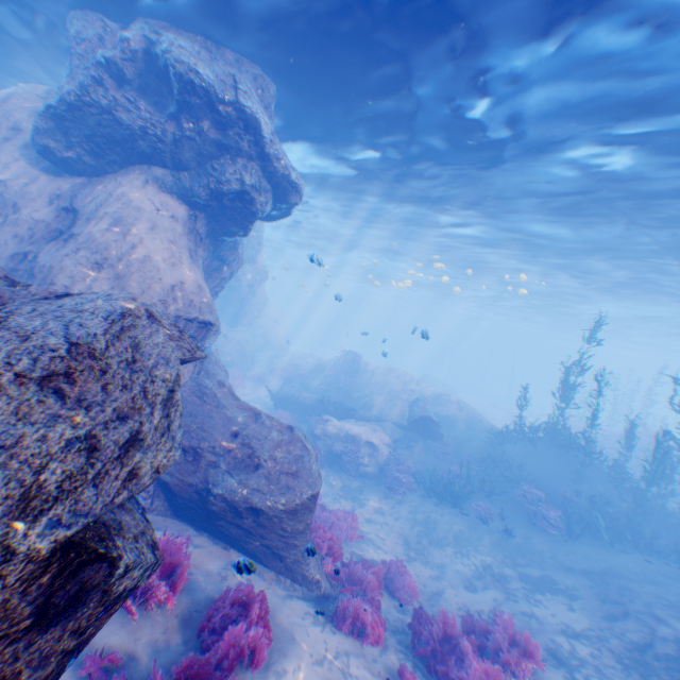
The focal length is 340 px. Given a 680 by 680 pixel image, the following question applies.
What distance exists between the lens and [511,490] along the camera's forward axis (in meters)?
15.4

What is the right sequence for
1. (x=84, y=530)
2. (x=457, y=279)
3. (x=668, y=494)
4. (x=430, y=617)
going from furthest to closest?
(x=457, y=279) > (x=668, y=494) > (x=430, y=617) > (x=84, y=530)

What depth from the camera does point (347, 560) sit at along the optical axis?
980cm

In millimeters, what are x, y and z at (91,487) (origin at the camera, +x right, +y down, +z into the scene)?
(-1836, 1089, 2516)

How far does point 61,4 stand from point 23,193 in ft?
18.4

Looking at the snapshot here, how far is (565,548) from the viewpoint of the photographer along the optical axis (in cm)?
1198

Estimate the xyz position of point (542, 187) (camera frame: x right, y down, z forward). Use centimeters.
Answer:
(803, -605, 1348)

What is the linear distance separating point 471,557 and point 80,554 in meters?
12.8

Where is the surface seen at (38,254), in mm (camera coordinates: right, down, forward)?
(-7385, -2097, 8336)

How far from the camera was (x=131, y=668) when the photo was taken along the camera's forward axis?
4.01 m

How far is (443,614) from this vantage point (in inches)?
275

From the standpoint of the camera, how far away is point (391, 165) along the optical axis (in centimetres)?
1439

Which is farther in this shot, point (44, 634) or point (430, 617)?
point (430, 617)

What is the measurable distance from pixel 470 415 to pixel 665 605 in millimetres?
12304

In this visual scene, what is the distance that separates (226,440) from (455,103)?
441 inches

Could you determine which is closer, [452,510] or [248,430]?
[248,430]

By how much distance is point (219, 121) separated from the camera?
9.16m

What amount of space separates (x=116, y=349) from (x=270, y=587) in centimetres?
602

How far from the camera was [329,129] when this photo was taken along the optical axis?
41.8ft

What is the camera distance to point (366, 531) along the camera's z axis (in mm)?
12641

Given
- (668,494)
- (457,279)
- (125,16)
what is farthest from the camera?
(457,279)

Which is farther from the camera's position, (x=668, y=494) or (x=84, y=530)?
(x=668, y=494)

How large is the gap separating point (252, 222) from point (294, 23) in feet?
16.6
